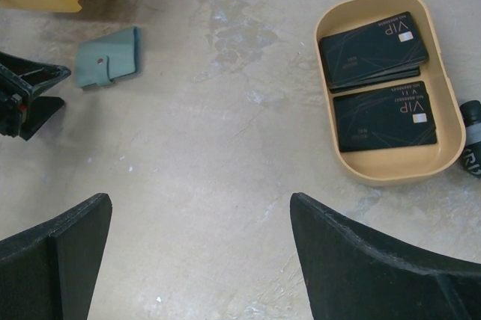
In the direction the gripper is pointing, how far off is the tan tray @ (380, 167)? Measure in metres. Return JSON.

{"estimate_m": 0.113}

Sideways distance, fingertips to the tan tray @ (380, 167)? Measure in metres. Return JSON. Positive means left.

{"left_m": -0.174}

